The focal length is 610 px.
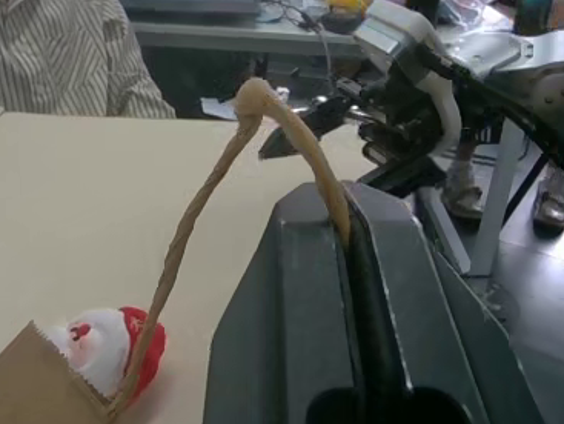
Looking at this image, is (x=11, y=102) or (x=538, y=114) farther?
(x=11, y=102)

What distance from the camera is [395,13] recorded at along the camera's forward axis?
36.9 centimetres

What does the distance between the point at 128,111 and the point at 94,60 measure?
4.07 inches

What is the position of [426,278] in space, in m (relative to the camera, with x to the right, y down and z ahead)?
(0.016, 0.007, 0.070)

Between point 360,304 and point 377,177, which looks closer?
point 360,304

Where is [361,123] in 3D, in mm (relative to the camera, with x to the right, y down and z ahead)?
(55, -60, 409)

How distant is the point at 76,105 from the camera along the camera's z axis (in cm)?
99.0

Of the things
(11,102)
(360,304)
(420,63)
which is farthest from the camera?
(11,102)

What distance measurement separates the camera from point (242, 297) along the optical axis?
0.08 m

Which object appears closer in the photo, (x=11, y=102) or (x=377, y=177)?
(x=377, y=177)

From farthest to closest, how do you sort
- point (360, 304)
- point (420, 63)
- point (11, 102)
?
point (11, 102)
point (420, 63)
point (360, 304)

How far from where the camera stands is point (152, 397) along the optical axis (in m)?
0.34

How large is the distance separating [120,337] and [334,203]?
0.901 feet

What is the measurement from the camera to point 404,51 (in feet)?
1.18

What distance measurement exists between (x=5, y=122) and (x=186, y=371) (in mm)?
486

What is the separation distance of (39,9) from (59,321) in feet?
2.33

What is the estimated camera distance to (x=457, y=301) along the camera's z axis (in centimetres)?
6.9

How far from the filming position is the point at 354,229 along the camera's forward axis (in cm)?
7.9

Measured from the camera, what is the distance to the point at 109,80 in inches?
40.76

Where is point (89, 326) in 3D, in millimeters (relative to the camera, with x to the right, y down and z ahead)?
(-105, 63, 337)

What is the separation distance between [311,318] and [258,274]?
13mm

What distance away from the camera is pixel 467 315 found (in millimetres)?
67

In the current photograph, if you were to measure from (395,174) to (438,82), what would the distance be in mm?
65
